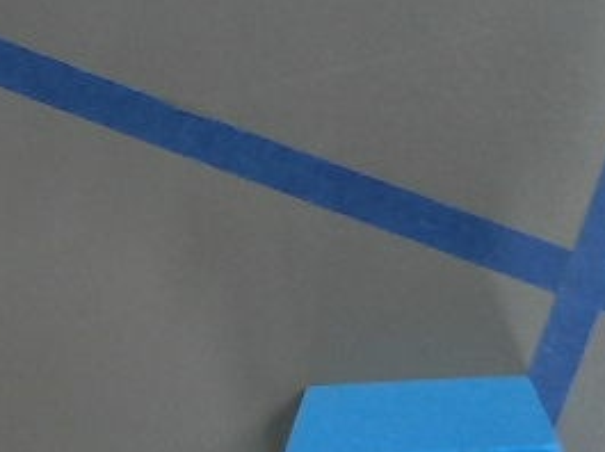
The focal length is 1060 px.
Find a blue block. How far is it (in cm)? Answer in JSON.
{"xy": [393, 428], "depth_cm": 20.1}
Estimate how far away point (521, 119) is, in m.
0.229
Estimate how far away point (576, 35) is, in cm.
22.8
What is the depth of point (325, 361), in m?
0.233
